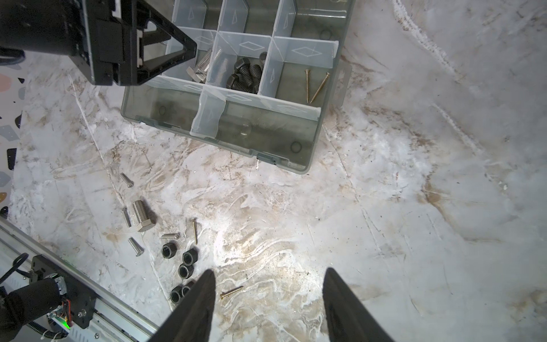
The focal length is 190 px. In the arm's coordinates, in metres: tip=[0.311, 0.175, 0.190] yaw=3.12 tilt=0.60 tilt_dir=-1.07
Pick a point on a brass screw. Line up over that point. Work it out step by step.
Brass screw: at (232, 291)
Where the gripper would land: (309, 215)
Gap right in the picture ≈ -0.115 m
Gap up in the picture ≈ -0.113 m
Picture right, in the arm's axes = (cos(yaw), sin(yaw)) = (cos(3.12), sin(3.12)) = (-1.000, 0.022)
Picture up, in the arm's axes = (-sin(yaw), cos(yaw)) = (-0.022, -1.000)
Move = gap right × picture right + gap up × picture up = -0.115 × (-1.000, 0.022) + (-0.113) × (-0.022, -1.000) = (0.117, 0.110) m
New position = tip + move = (0.311, 0.175) + (0.117, 0.110) = (0.428, 0.285) m
Length of the move = √(0.117² + 0.110²) = 0.161 m
Lined up to begin with (within 0.02 m)? 0.161 ≥ 0.02, so no
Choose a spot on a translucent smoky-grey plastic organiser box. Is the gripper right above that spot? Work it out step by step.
Translucent smoky-grey plastic organiser box: at (266, 125)
Where the gripper would land: (309, 215)
Gap right in the picture ≈ -0.059 m
Gap up in the picture ≈ 0.118 m
Picture right, in the arm's axes = (cos(yaw), sin(yaw)) = (cos(3.12), sin(3.12)) = (-1.000, 0.022)
Picture up, in the arm's axes = (-sin(yaw), cos(yaw)) = (-0.022, -1.000)
Move = gap right × picture right + gap up × picture up = -0.059 × (-1.000, 0.022) + 0.118 × (-0.022, -1.000) = (0.056, -0.119) m
New position = tip + move = (0.311, 0.175) + (0.056, -0.119) = (0.367, 0.056) m
Length of the move = √(0.056² + (-0.119)²) = 0.132 m
Lined up (within 0.02 m)? 0.132 ≥ 0.02, so no
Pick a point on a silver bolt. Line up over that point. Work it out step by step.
Silver bolt: at (139, 251)
Where the gripper would land: (309, 215)
Gap right in the picture ≈ -0.298 m
Gap up in the picture ≈ -0.074 m
Picture right, in the arm's axes = (cos(yaw), sin(yaw)) = (cos(3.12), sin(3.12)) = (-1.000, 0.022)
Picture up, in the arm's axes = (-sin(yaw), cos(yaw)) = (-0.022, -1.000)
Move = gap right × picture right + gap up × picture up = -0.298 × (-1.000, 0.022) + (-0.074) × (-0.022, -1.000) = (0.300, 0.067) m
New position = tip + move = (0.311, 0.175) + (0.300, 0.067) = (0.611, 0.242) m
Length of the move = √(0.300² + 0.067²) = 0.307 m
Lined up to begin with (within 0.02 m)? 0.307 ≥ 0.02, so no
